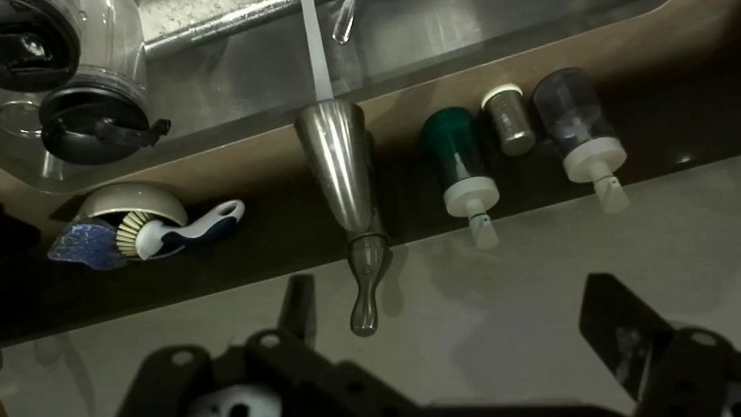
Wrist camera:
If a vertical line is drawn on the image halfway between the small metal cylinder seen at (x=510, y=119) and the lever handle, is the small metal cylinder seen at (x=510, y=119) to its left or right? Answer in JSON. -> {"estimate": "right"}
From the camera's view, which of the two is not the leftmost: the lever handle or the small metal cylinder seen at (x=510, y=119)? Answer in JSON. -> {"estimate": "the small metal cylinder"}
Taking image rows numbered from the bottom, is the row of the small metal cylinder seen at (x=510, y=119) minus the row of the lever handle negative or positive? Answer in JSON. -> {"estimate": "positive"}
